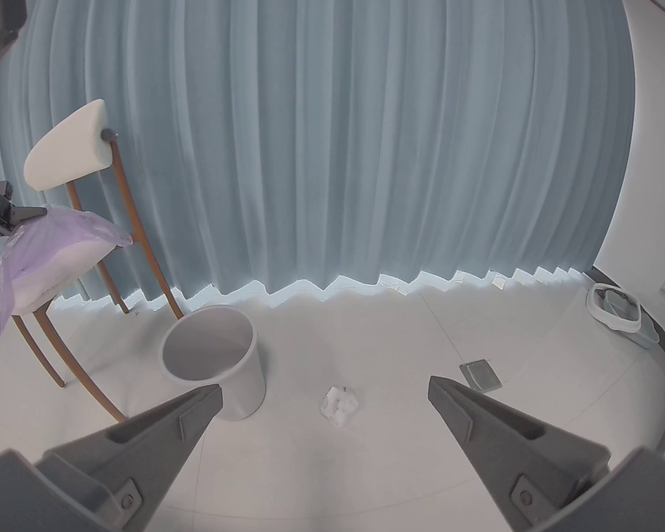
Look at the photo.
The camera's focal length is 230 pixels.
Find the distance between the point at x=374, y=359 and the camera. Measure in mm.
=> About 655 millimetres
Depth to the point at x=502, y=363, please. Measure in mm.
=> About 599 millimetres
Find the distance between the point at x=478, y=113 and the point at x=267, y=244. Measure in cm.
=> About 84.4 centimetres
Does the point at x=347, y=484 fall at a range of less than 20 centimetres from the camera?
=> Nope
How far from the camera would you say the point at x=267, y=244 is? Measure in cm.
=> About 78.6 centimetres
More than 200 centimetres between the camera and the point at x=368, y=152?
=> Nope
